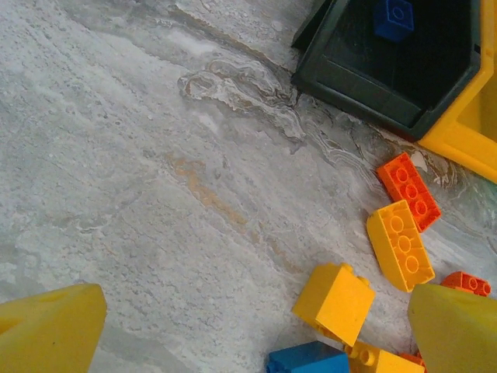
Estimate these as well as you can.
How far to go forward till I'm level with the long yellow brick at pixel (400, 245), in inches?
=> 5.0 inches
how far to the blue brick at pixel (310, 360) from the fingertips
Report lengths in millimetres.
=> 116 millimetres
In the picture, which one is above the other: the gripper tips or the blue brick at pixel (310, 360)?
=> the gripper tips
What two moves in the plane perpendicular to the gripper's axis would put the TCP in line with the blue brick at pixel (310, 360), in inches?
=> 1.3 inches to the right, 3.9 inches down
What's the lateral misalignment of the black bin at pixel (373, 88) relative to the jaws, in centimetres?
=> 8.8 centimetres to the right
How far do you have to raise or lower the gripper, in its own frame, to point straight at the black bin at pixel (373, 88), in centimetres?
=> 4.0 centimetres up
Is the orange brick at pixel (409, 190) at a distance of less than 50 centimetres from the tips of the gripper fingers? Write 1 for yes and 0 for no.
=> 1
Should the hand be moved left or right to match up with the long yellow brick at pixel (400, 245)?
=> right
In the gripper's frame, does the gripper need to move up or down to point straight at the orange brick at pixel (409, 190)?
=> down
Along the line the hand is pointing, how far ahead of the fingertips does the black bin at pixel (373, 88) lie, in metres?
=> 0.171 metres
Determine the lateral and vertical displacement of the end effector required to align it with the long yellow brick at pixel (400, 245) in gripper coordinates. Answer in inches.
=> 4.5 inches to the right, 2.8 inches down
